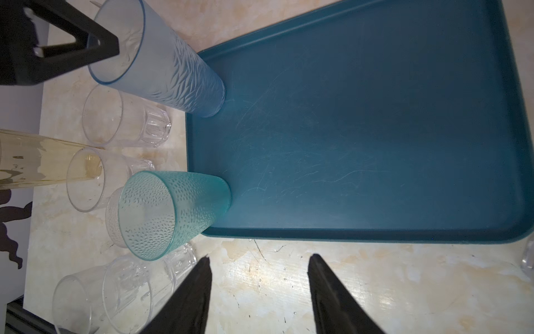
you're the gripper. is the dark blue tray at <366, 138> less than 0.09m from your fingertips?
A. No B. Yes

A.

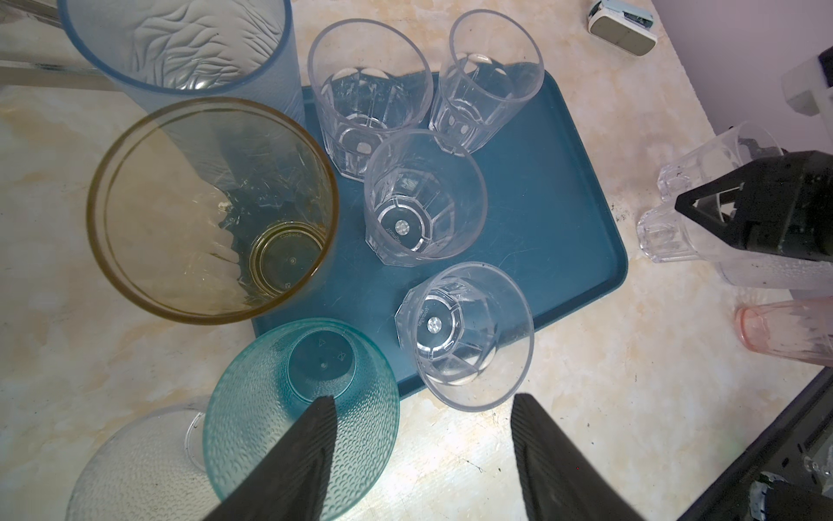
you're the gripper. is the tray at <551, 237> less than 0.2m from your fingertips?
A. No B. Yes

A.

